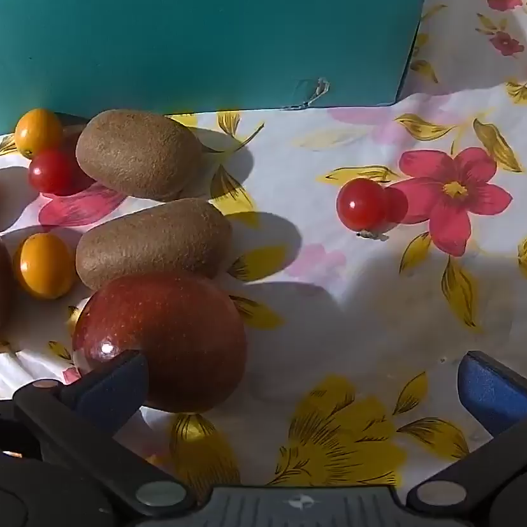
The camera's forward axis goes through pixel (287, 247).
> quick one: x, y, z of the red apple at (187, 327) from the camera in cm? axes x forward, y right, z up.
[16.3, -4.0, -3.1]
